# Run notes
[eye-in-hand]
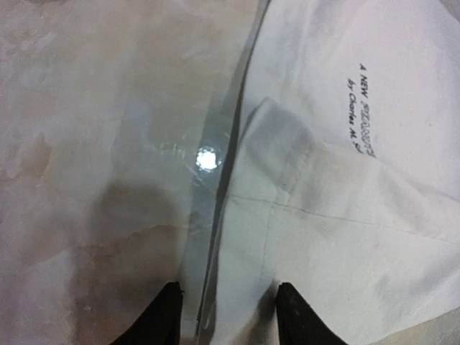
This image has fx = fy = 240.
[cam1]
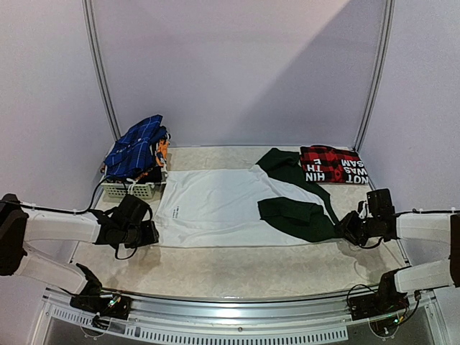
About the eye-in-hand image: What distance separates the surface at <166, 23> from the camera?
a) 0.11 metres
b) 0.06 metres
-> a
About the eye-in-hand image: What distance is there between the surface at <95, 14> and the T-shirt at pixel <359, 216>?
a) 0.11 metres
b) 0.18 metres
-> b
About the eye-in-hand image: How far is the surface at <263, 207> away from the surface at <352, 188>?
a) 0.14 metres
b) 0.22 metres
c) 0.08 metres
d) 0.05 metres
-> d
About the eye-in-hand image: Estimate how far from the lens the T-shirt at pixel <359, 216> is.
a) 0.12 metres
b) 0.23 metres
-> a
